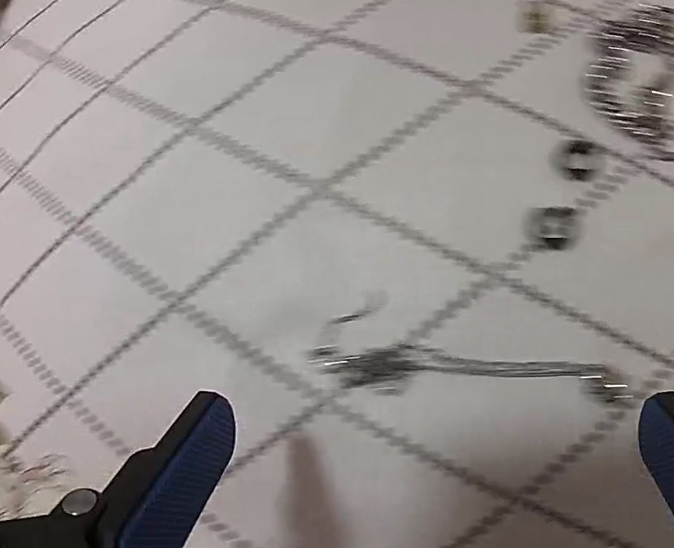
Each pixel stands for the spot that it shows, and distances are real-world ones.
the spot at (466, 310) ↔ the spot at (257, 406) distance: 7 cm.
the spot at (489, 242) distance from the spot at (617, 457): 8 cm.
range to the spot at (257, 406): 16 cm.
